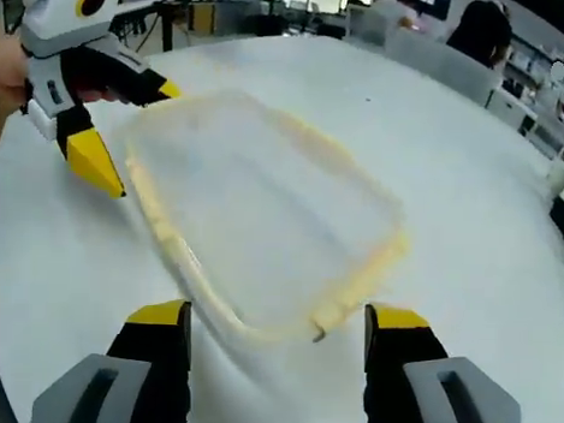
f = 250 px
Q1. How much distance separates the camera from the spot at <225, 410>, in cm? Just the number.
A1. 10.4

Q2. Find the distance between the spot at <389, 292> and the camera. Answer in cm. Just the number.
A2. 16.5

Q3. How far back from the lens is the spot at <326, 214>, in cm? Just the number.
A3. 20.9

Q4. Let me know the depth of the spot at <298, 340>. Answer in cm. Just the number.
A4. 13.8

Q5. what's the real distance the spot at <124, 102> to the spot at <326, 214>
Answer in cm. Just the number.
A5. 20.5

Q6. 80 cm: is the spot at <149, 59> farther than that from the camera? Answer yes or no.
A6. No

